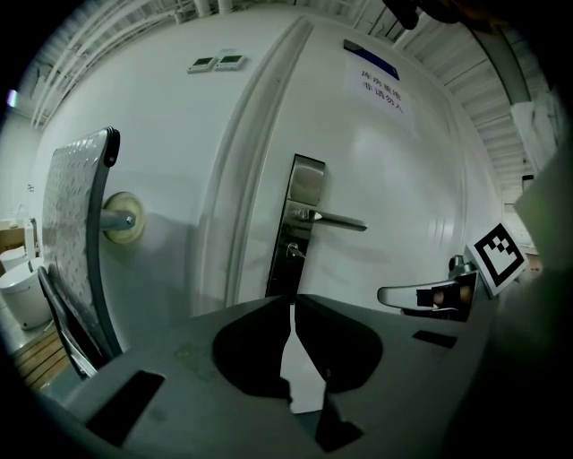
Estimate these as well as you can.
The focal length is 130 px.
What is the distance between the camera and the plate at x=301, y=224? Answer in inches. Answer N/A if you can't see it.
10.5
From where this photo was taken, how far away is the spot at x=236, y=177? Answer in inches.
10.5
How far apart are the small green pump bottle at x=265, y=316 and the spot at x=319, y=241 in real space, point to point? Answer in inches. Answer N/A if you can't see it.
N/A
